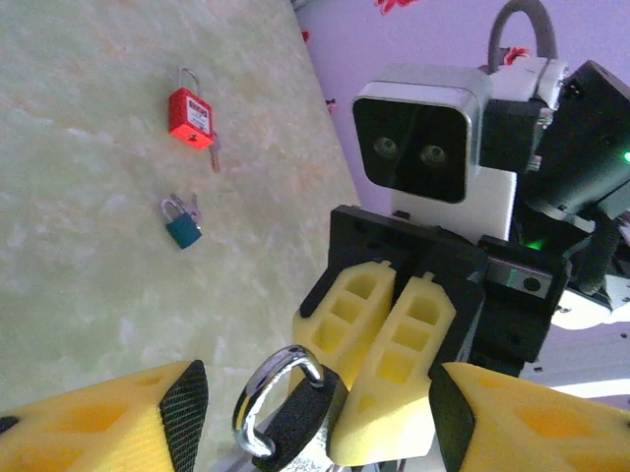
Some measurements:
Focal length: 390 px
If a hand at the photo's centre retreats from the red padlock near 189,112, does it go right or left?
right
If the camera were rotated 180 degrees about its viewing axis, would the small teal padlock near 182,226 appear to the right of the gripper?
yes
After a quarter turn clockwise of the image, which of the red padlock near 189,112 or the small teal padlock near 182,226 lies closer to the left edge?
the small teal padlock
